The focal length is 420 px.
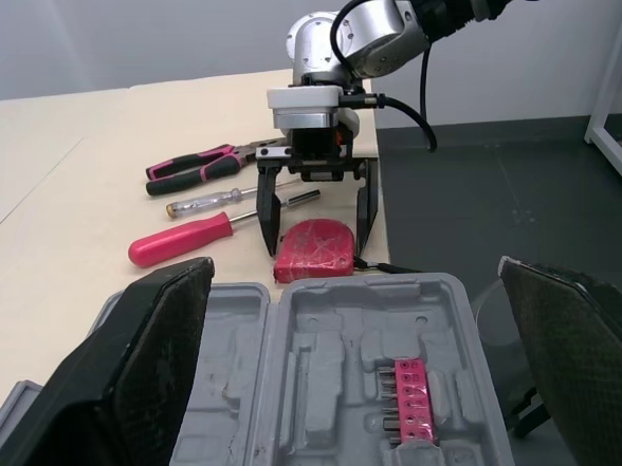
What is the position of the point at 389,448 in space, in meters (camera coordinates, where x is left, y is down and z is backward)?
(-0.040, 0.109, -0.208)

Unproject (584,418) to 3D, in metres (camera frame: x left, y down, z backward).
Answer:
(-0.047, 0.032, -0.070)

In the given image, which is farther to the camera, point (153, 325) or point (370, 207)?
point (370, 207)

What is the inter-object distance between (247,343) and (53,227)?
275 mm

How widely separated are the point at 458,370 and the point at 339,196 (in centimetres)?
19.7

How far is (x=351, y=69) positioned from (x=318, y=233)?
137 mm

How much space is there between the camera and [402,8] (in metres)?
0.316

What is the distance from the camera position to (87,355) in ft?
0.202

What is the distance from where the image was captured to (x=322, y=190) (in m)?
0.396

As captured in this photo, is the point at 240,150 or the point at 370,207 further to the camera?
the point at 240,150

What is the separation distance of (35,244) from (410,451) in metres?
0.382

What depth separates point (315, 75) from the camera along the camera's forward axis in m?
0.329

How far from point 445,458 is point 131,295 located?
0.190 meters

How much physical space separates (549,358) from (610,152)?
1698 mm

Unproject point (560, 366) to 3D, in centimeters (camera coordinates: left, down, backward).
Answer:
(-4.7, 2.5, -7.6)

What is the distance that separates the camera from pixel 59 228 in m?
0.412

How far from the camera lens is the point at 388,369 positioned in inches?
9.19

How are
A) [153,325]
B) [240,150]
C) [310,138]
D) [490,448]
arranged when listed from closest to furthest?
1. [153,325]
2. [490,448]
3. [310,138]
4. [240,150]

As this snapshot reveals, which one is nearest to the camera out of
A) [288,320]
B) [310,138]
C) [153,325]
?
[153,325]

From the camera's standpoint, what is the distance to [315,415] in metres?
0.217

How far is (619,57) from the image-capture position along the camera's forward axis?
1.316 metres

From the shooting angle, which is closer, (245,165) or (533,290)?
(533,290)

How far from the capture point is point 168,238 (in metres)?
0.350
